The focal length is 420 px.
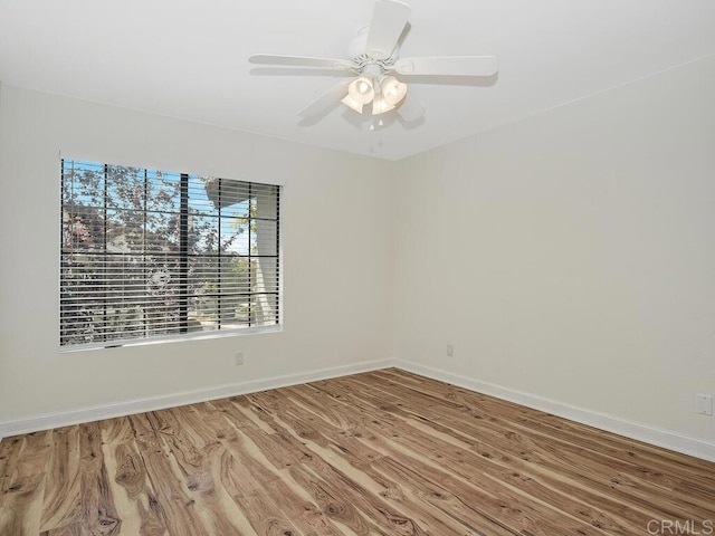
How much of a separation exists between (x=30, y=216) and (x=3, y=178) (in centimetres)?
31

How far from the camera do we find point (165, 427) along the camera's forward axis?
10.6 ft

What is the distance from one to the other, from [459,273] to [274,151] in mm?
2292

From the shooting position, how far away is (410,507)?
7.09 ft

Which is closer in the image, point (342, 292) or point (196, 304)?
point (196, 304)

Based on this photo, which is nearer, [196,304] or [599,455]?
[599,455]

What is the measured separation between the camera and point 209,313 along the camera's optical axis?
3.98 metres

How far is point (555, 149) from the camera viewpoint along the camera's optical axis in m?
3.53

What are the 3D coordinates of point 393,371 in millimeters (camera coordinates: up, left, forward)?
(-1220, -429, 4945)

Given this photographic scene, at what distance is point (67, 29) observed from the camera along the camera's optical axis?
94.3 inches

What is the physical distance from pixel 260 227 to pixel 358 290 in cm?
135

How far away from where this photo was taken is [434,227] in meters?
4.66

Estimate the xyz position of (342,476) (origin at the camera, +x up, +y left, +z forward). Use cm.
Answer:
(-124, 9, 249)

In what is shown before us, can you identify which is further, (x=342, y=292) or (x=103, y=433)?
(x=342, y=292)

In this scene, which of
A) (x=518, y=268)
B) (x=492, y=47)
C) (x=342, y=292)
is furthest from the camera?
(x=342, y=292)

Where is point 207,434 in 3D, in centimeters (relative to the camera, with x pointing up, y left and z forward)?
(-123, 111, 309)

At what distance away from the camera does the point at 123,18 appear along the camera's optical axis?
2.28 metres

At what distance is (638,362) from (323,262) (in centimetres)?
299

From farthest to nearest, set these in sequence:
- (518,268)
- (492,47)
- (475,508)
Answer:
(518,268)
(492,47)
(475,508)

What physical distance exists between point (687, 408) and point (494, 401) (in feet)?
4.72

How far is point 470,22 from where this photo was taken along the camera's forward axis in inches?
91.0

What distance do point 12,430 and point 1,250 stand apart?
1312mm

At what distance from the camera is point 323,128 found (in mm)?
4043
